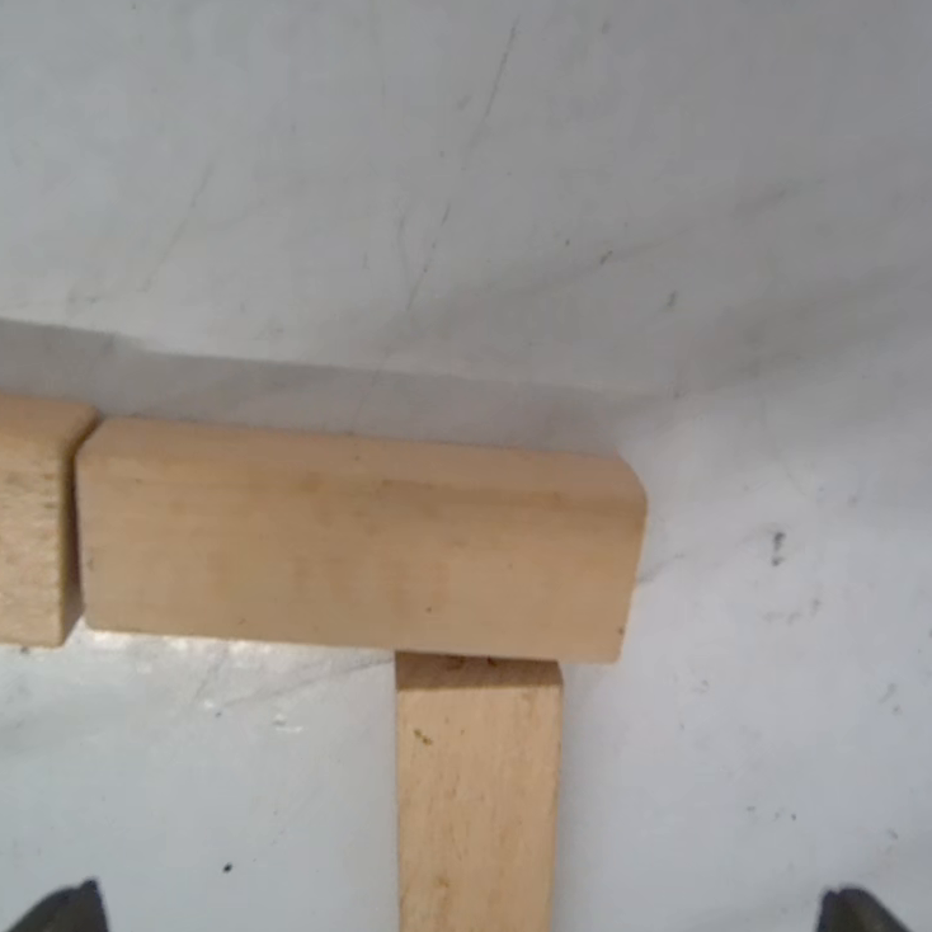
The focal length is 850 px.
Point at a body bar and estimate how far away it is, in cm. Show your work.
Position in the image: (354, 541)
Edge pixels: (77, 522), (639, 560)
Span in the image = sqrt((639 - 77)**2 + (560 - 522)**2) = 563 px
Physical span ~ 7.5 cm
Distance from the camera = focal length * physical span / span in the image = 850 * 7.5 / 563 = 11.3 cm
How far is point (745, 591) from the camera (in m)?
0.136
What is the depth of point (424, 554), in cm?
11.6
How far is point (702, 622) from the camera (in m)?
0.138
